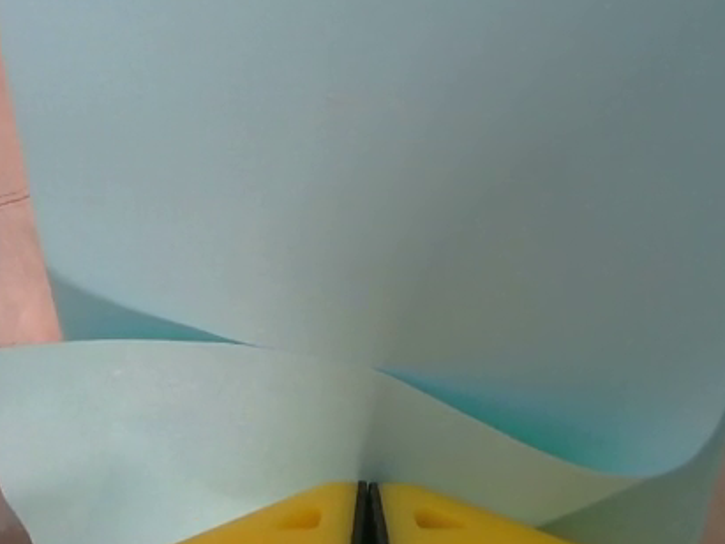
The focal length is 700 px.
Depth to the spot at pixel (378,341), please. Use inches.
Depth: 3.3 inches.
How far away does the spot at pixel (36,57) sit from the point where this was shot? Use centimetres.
The depth is 9.6 centimetres.
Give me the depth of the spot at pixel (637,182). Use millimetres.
62 millimetres from the camera.
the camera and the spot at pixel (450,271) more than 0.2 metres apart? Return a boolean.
False
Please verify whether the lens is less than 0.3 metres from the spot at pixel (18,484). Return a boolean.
True
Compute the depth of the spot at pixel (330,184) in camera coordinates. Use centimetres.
That's 7.9 centimetres.
